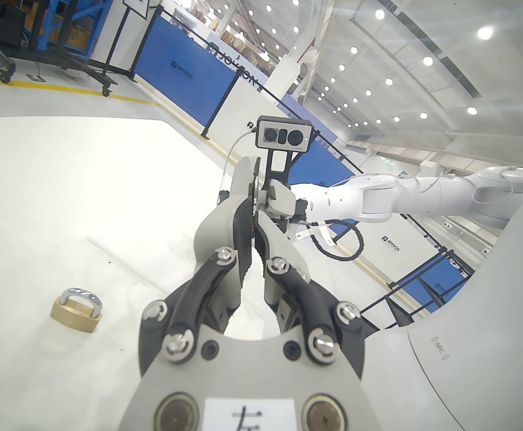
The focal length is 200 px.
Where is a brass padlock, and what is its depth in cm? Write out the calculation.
Position in the image: (79, 316)
Opposite edges: (57, 298), (99, 319)
Size in pixels = sqrt((99 - 57)^2 + (319 - 298)^2) = 47 px
Physical size ≈ 4.4 cm
Depth = focal length * physical size / size in pixels = 200 * 4.4 / 47 = 18.7 cm
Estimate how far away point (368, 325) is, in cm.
211.4
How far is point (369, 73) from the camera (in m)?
4.69
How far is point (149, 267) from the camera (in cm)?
29.8
